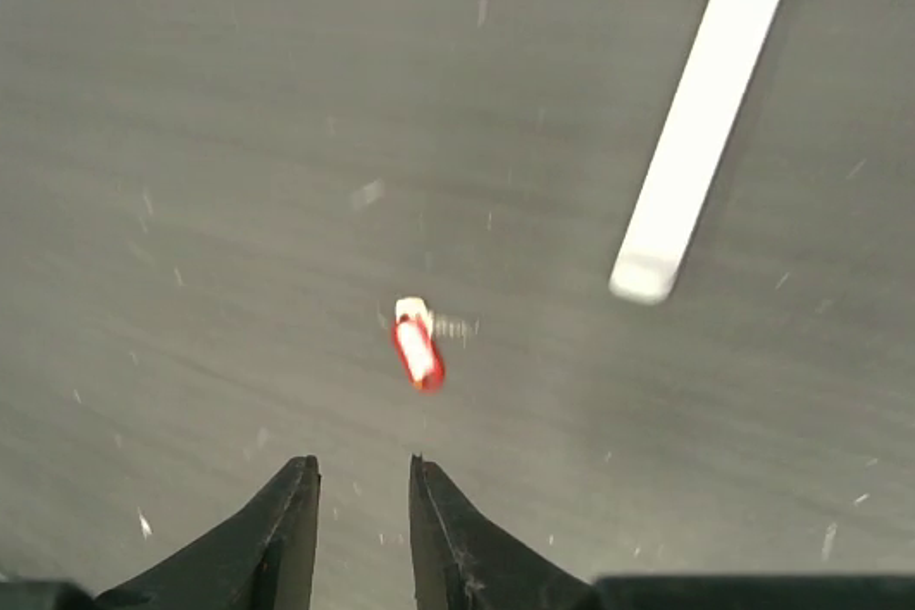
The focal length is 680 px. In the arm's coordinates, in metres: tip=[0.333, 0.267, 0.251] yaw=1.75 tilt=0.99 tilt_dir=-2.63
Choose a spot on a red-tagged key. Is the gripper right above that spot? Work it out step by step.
Red-tagged key: at (421, 357)
Going straight down, the gripper lands at: (571, 437)
Error right in the image ≈ -0.086 m
Error up in the image ≈ 0.047 m
Image right, in the arm's axes = (cos(yaw), sin(yaw)) = (cos(1.75), sin(1.75)) = (-0.178, 0.984)
Image up, in the arm's axes = (-sin(yaw), cos(yaw)) = (-0.984, -0.178)
Move = error right × image right + error up × image up = -0.086 × (-0.178, 0.984) + 0.047 × (-0.984, -0.178) = (-0.031, -0.093) m
Goal = tip + move = (0.333, 0.267) + (-0.031, -0.093) = (0.302, 0.174) m
Length of the move = √((-0.031)² + (-0.093)²) = 0.098 m
Lined up (within 0.02 m)? 0.098 ≥ 0.02, so no
